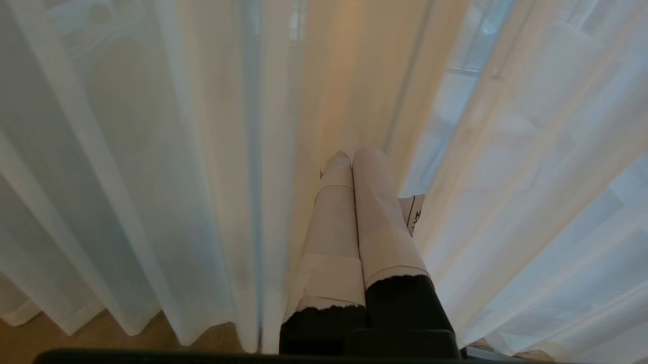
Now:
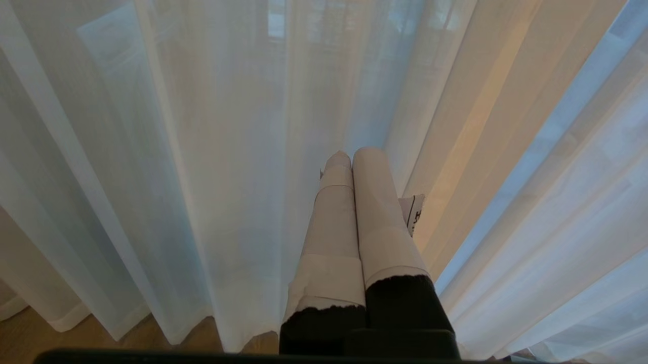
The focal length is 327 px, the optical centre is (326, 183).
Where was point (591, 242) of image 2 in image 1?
[514, 230]
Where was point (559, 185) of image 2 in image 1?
[473, 172]
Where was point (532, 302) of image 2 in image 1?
[472, 291]
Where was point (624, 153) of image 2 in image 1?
[528, 140]
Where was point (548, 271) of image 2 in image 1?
[481, 260]
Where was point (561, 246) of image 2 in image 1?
[488, 235]
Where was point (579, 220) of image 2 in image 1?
[500, 208]
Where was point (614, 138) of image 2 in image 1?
[515, 124]
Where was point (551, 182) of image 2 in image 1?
[465, 169]
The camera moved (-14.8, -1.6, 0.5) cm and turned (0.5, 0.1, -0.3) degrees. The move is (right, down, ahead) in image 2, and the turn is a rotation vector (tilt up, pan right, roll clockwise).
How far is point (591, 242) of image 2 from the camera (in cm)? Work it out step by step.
Match in image 1: (514, 230)
Lens distortion: small
Without the rotation = (514, 230) rotated by (-0.5, -0.1, 0.3) degrees = (513, 234)
Parallax in x = 513 - 591 = -78 px
Pixels from centre = 513 - 326 = 187 px
Depth = (focal length * move right - pixels from centre * move ahead) / parallax = (327 * (-14.8) - 187 * 0.5) / (-78) = (-4839.6 - 93.5) / (-78) = -4933.1 / (-78) = 63.2 cm
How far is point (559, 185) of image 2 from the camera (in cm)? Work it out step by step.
Match in image 1: (473, 172)
Lens distortion: small
Without the rotation = (473, 172) rotated by (-0.5, -0.1, 0.3) degrees = (472, 176)
Parallax in x = 472 - 559 = -87 px
Pixels from centre = 472 - 326 = 146 px
Depth = (focal length * move right - pixels from centre * move ahead) / parallax = (327 * (-14.8) - 146 * 0.5) / (-87) = (-4839.6 - 73) / (-87) = -4912.6 / (-87) = 56.5 cm
